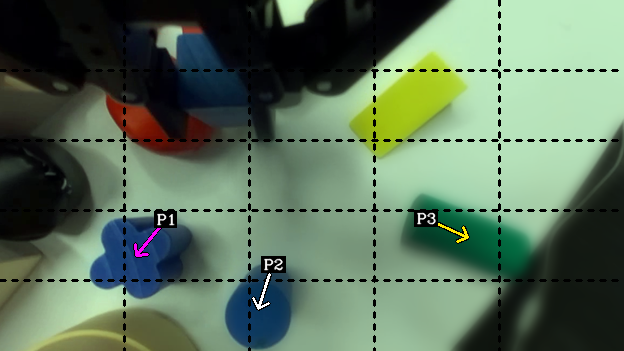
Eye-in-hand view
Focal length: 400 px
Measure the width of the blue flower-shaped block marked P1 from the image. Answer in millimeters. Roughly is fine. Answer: 47
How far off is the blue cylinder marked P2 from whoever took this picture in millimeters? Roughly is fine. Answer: 174
